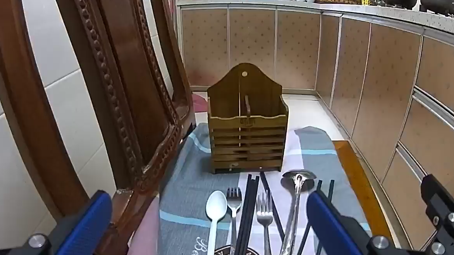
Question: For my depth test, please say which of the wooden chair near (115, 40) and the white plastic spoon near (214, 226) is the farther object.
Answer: the white plastic spoon

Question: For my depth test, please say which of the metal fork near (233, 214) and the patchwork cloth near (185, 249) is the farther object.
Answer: the metal fork

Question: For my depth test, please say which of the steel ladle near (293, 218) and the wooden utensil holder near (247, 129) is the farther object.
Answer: the wooden utensil holder

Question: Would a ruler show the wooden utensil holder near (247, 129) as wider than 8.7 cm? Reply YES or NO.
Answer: YES

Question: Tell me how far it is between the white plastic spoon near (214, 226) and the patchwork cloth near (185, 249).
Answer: about 0.061 m

